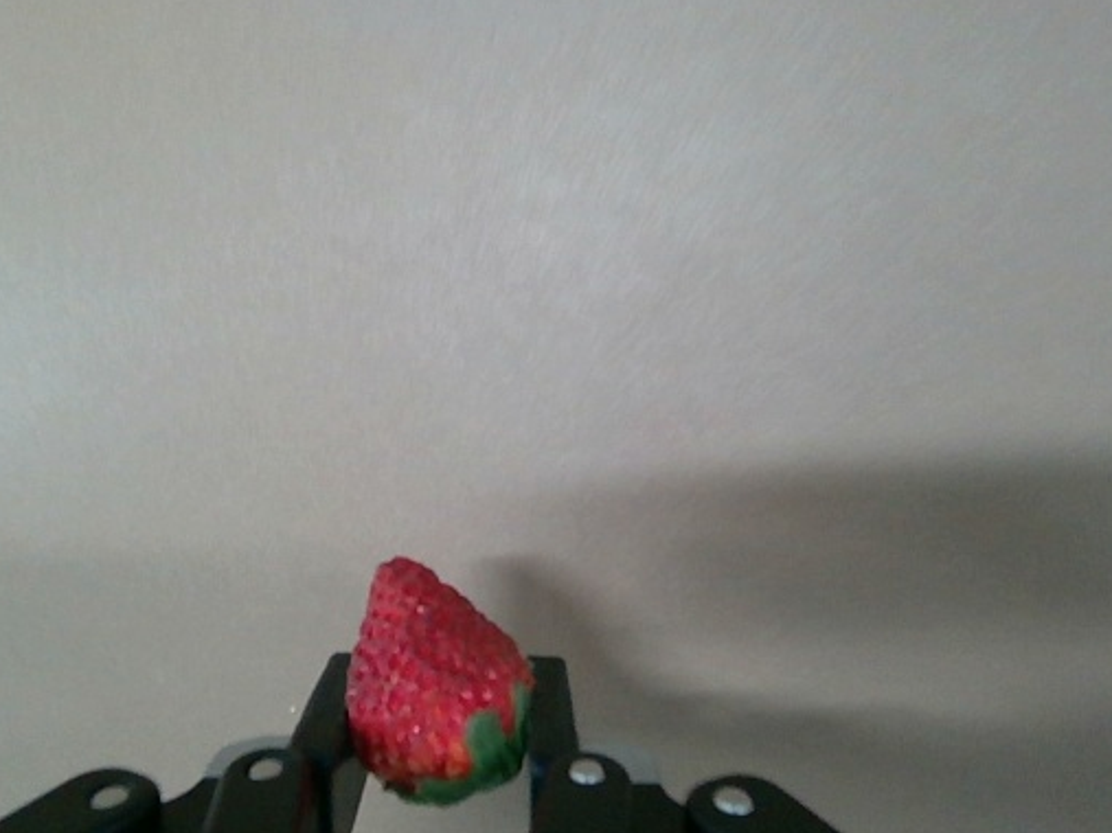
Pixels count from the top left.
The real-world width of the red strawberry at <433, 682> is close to 3.0 centimeters.
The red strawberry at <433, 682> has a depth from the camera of 13.3 centimeters.
